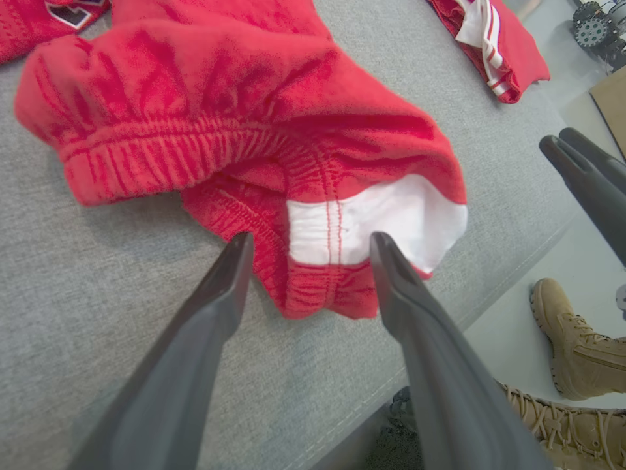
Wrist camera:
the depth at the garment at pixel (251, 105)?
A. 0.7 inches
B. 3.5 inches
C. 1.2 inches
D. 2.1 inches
B
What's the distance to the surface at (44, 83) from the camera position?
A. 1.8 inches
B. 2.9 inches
B
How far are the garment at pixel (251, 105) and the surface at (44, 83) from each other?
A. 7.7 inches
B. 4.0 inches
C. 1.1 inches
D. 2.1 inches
D
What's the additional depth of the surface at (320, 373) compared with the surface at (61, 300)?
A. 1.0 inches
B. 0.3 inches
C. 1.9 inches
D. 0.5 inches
C
